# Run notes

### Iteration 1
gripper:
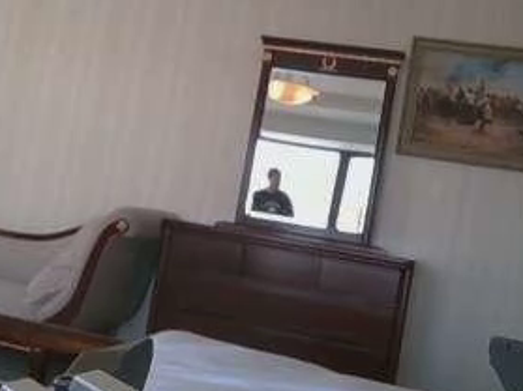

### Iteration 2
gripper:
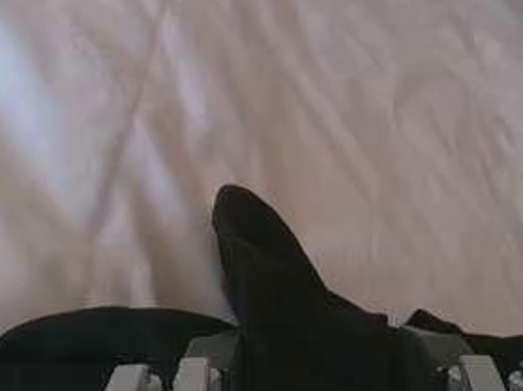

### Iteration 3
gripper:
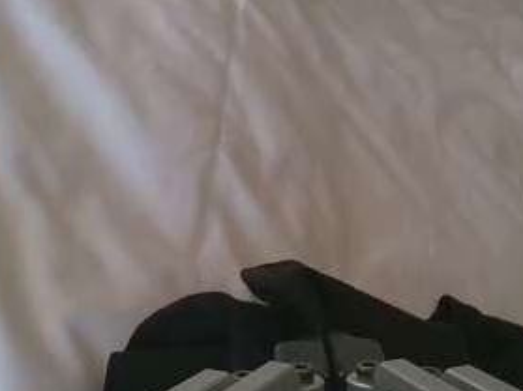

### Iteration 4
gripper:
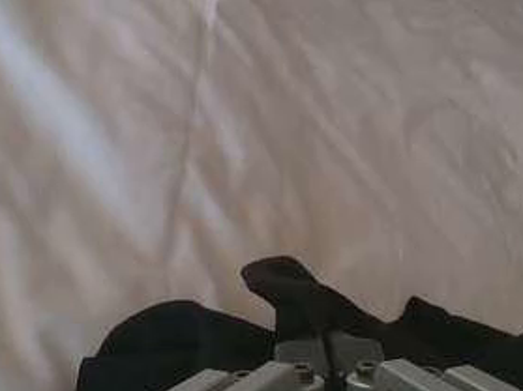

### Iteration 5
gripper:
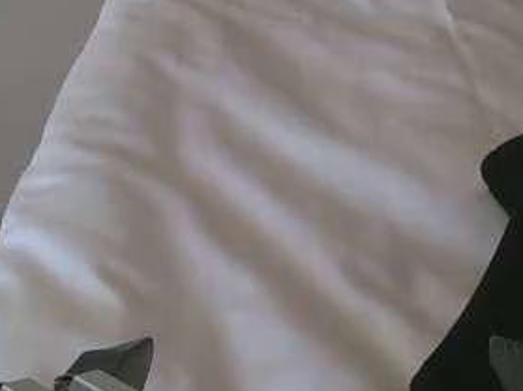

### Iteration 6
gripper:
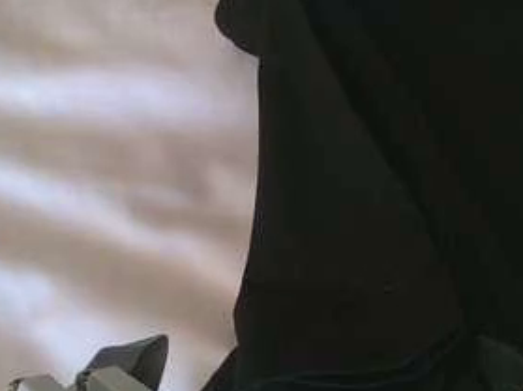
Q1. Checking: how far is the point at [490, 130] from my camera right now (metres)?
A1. approximately 0.30 m

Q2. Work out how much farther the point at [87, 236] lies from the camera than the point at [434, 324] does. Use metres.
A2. approximately 0.09 m

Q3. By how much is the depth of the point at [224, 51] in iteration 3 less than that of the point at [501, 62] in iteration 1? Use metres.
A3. 3.04 m

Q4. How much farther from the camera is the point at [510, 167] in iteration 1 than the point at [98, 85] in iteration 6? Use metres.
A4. 3.14 m

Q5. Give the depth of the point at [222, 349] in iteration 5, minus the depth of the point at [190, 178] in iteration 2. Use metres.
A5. -0.07 m

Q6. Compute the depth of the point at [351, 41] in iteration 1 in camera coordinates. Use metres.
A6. approximately 3.74 m

